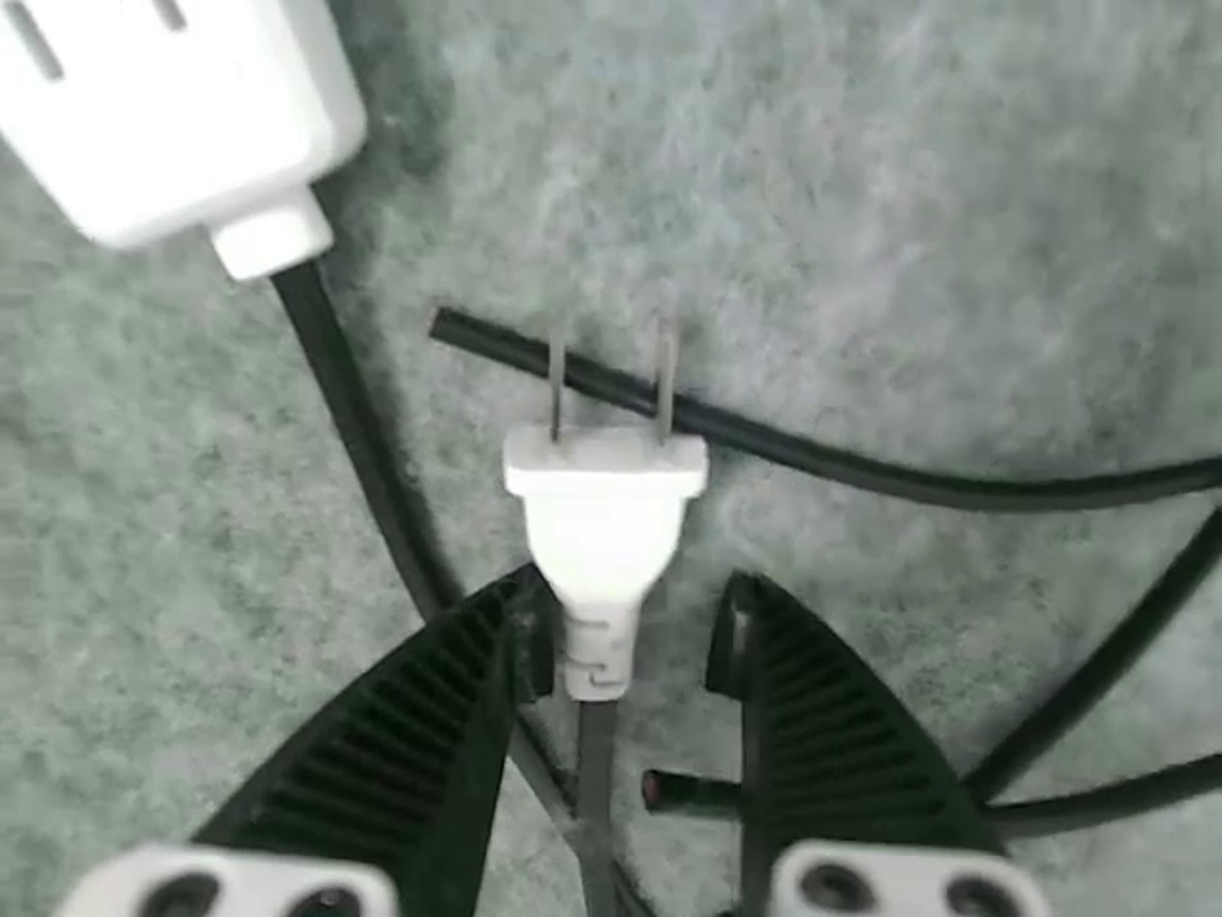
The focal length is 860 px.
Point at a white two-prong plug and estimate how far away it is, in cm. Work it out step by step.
Position in the image: (604, 491)
Edge pixels: (527, 536), (705, 484)
Apparent size = √((705 - 527)² + (536 - 484)²) = 185 px
Real size ≈ 2.3 cm
Distance = focal length × real size / apparent size = 860 × 2.3 / 185 = 10.7 cm
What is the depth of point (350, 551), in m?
0.119
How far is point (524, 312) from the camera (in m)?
0.106
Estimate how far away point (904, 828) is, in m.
0.081
